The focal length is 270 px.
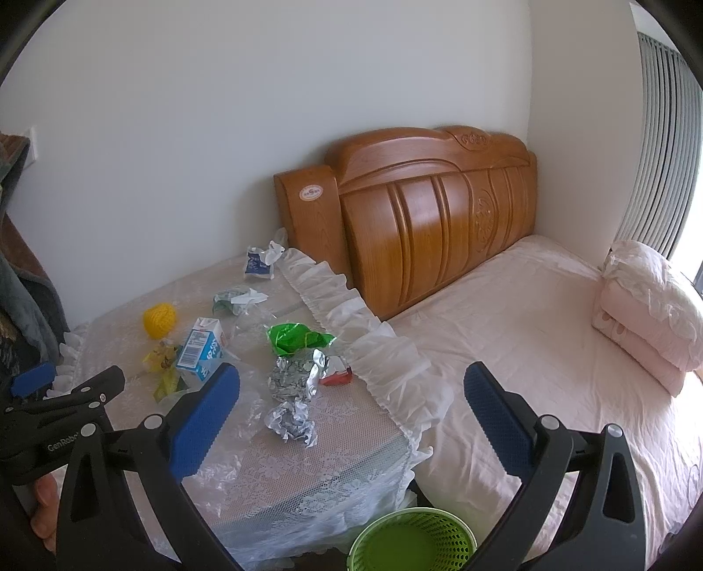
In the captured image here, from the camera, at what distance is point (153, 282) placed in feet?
1.851

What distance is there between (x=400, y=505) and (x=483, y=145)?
3.908ft

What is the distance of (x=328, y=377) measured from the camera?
0.348m

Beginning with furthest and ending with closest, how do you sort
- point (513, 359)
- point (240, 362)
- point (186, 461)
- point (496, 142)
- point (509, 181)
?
point (509, 181)
point (496, 142)
point (513, 359)
point (240, 362)
point (186, 461)

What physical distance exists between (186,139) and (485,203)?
1.020 meters

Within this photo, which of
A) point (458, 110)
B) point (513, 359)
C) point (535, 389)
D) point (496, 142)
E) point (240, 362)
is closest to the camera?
point (240, 362)

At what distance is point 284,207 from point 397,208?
12.39 inches

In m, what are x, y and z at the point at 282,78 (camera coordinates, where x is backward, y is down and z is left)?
(-0.497, -0.512, 0.165)

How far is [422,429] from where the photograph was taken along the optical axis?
12.38 inches

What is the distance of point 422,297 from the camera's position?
3.094 ft

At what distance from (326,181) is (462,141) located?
1.827 feet

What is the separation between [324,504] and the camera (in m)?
0.247

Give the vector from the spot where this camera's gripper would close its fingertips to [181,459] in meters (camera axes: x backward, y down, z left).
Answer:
(0.070, 0.016, 0.053)

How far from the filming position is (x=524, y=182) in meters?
1.113

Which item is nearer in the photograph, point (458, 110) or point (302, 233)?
point (302, 233)

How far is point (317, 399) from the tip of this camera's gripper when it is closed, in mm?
251

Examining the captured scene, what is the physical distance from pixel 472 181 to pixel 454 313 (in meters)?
0.495

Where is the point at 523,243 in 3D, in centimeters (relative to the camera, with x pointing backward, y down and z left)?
(-124.9, -24.6, -94.5)

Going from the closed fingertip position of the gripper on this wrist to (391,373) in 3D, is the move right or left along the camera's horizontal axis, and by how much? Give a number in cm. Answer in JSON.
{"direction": "right", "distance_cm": 5.6}

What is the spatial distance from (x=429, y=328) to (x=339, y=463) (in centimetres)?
62.8

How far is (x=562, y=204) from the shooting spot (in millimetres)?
1159

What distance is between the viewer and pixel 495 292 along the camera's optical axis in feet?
3.151

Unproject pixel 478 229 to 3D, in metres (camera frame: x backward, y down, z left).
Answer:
(-0.955, -0.233, -0.496)

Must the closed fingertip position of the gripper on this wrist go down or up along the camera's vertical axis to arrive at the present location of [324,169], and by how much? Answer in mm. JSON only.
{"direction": "up", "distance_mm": 326}

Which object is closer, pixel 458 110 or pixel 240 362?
pixel 240 362

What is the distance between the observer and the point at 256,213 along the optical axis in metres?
0.648

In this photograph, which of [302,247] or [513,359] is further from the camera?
[513,359]
